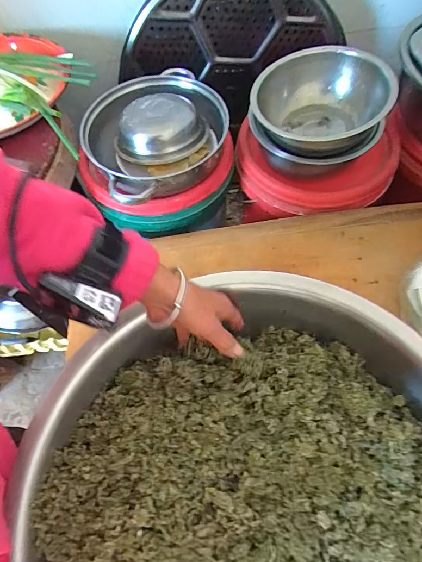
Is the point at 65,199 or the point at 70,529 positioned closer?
the point at 65,199

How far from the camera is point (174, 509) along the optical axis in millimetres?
342

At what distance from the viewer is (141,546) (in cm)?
32.6

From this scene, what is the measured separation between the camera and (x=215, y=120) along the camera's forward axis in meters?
0.694

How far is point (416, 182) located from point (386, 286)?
26.6cm

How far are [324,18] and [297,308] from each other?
68.2 cm

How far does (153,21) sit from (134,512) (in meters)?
0.867

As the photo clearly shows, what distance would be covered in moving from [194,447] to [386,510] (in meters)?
0.196

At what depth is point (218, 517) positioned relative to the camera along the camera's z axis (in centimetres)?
34.9

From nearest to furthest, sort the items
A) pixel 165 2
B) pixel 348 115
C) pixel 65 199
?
pixel 65 199, pixel 348 115, pixel 165 2

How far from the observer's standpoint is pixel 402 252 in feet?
1.919

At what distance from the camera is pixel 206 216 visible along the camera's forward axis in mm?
720

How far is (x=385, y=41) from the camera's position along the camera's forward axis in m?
0.887

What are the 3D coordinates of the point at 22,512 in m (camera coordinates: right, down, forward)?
(-0.189, 0.232, 0.354)

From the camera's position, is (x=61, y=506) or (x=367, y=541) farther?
(x=61, y=506)

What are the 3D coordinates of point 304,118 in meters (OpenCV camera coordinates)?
(0.173, -0.301, 0.654)

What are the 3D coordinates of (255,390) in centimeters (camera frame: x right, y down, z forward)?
(5.3, 12.9, 41.7)

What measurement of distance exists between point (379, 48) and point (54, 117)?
819mm

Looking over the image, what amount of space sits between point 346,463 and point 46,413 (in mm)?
331

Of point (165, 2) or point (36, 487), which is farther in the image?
point (165, 2)

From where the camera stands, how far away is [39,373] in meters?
1.251

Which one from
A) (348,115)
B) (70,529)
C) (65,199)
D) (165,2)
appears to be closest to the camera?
(65,199)

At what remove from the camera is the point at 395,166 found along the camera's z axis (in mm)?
648
